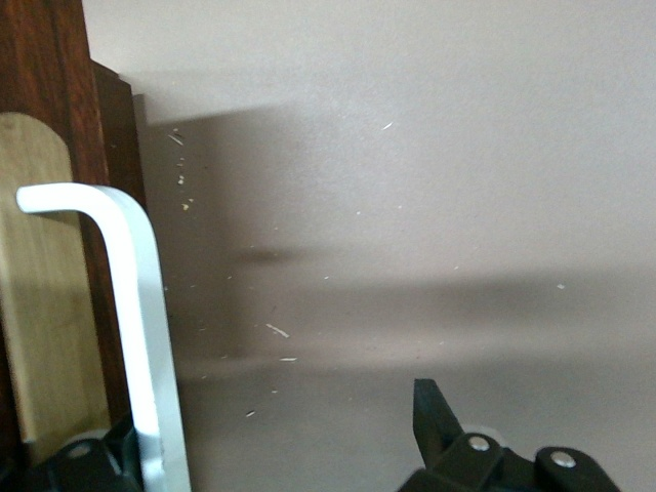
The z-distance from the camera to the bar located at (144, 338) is 108 mm.
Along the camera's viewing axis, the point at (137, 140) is 266 mm out.
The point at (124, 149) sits 248 mm from the camera.
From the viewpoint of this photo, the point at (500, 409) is 253 mm away.
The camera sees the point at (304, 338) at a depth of 268 mm.
